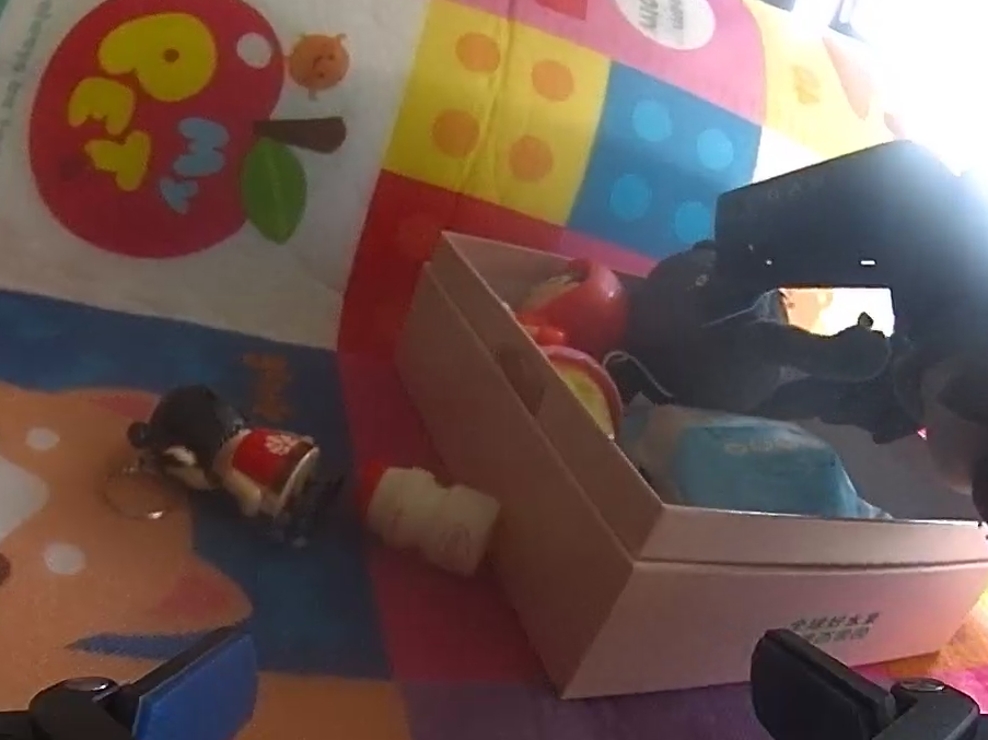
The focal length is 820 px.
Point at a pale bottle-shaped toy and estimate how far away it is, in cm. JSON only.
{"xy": [433, 521], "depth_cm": 25.5}
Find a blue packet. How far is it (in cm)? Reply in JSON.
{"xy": [751, 467], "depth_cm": 27.3}
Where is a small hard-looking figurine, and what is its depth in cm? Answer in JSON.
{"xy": [236, 461], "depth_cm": 23.7}
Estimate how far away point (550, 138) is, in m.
0.39
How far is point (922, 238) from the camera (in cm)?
22.7
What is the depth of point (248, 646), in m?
0.13
